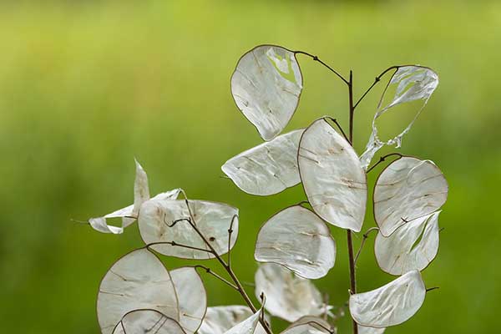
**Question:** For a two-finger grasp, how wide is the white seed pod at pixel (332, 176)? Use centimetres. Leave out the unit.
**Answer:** 2.2

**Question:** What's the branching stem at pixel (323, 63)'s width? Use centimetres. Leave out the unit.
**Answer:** 0.1

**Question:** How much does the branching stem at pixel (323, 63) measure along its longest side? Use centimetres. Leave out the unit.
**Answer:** 2.5

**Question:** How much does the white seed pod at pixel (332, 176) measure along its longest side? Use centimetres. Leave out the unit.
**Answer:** 4.3

